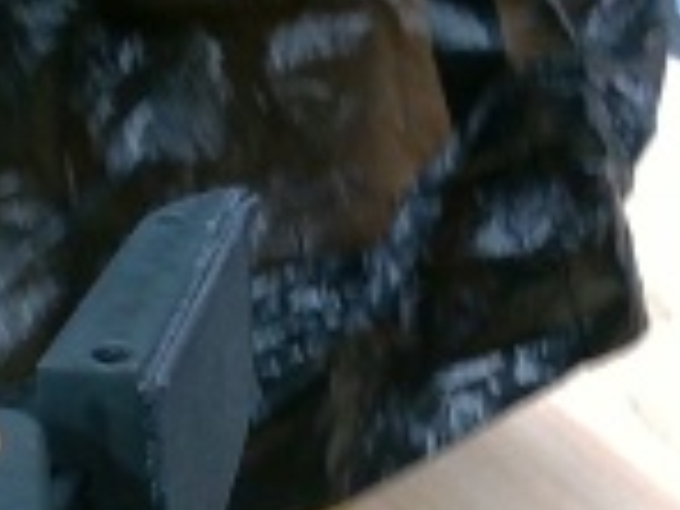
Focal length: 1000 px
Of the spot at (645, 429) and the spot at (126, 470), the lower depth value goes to the spot at (126, 470).
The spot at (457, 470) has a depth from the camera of 350 millimeters.
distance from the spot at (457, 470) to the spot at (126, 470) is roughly 290 millimeters
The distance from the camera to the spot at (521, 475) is 347 millimeters.
